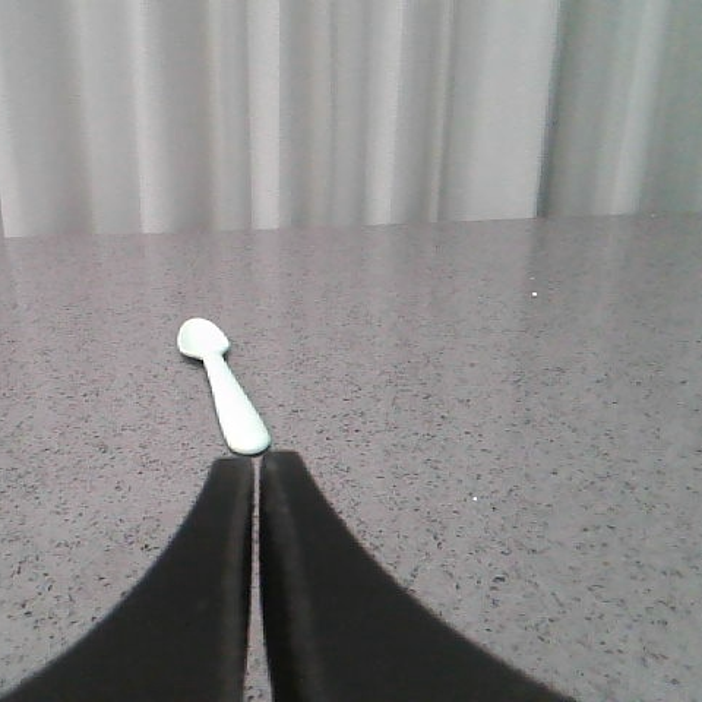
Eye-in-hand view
How far the fingers are from the spoon at [221, 382]? No need to be exact.
Answer: 29 centimetres
